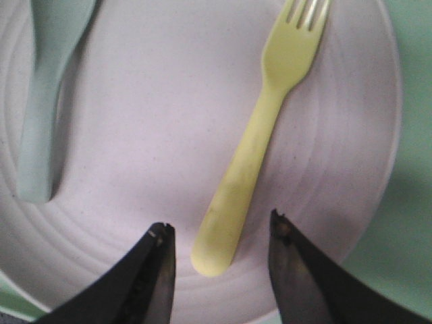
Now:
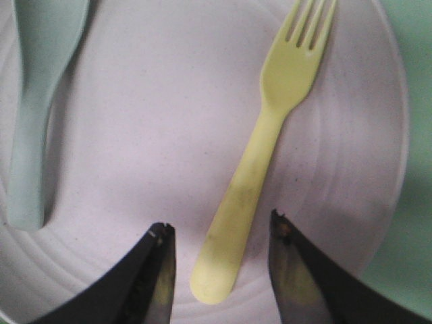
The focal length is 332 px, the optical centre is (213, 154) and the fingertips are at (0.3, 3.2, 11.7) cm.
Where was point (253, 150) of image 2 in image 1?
[254, 127]
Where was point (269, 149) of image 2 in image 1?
[269, 126]
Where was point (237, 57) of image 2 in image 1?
[240, 37]
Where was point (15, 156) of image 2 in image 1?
[26, 128]
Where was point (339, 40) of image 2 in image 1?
[337, 22]
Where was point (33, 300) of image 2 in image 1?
[38, 269]
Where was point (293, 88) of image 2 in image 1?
[293, 66]
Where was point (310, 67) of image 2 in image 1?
[310, 47]
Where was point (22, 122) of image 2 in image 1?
[33, 96]
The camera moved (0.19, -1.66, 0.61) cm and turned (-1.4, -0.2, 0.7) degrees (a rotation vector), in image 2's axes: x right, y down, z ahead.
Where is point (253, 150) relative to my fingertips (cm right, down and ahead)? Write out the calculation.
Match in image 1: (254, 127)
Lens distortion: small
Corrected for the turn = (254, 127) rotated by (1.4, 0.2, -0.7) degrees = (255, 118)
Parallax in y = 118 - 150 = -32 px
Pixels from centre = 118 - 154 = -36 px
Depth = (focal length * move down - pixels from centre * move ahead) / parallax = (332 * (-1.66) - (-36) * 0.61) / (-32) = (-551.12 - (-21.96)) / (-32) = -529.16 / (-32) = 16.5 cm
Right of the camera = (x - centre x) * depth / focal length = (253 - 213) * 16.5 / 332 = 2.0 cm
Down from the camera = (y - centre y) * depth / focal length = (150 - 154) * 16.5 / 332 = -0.2 cm
From the fingertips = (right, down, depth) - fingertips = (2.0, -0.2, 16.5) - (0.3, 3.2, 11.7) = (1.7, -3.4, 4.8) cm
Is that point where the fingertips would close? no
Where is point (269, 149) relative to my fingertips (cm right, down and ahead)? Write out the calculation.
Match in image 1: (269, 126)
Lens distortion: small
Corrected for the turn = (269, 126) rotated by (1.4, 0.2, -0.7) degrees = (270, 117)
Parallax in y = 117 - 149 = -32 px
Pixels from centre = 117 - 154 = -37 px
Depth = (focal length * move down - pixels from centre * move ahead) / parallax = (332 * (-1.66) - (-37) * 0.61) / (-32) = (-551.12 - (-22.57)) / (-32) = -528.55 / (-32) = 16.5 cm
Right of the camera = (x - centre x) * depth / focal length = (269 - 213) * 16.5 / 332 = 2.8 cm
Down from the camera = (y - centre y) * depth / focal length = (149 - 154) * 16.5 / 332 = -0.2 cm
From the fingertips = (right, down, depth) - fingertips = (2.8, -0.2, 16.5) - (0.3, 3.2, 11.7) = (2.5, -3.4, 4.8) cm
Is that point where the fingertips would close? no
